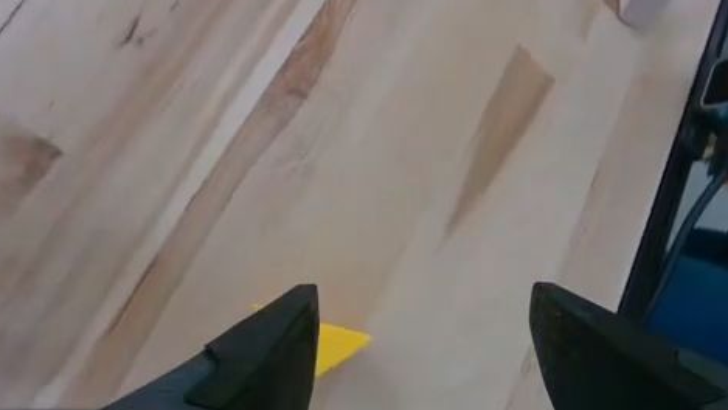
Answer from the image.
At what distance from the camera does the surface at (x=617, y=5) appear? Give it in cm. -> 30.4 centimetres
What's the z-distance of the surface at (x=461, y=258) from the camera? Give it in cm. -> 23.9 centimetres
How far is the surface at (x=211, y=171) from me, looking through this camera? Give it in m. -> 0.196 metres
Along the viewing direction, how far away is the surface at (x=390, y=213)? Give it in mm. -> 226 millimetres
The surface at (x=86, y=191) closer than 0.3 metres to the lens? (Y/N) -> Y
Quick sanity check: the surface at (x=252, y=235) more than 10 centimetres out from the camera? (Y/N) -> Y
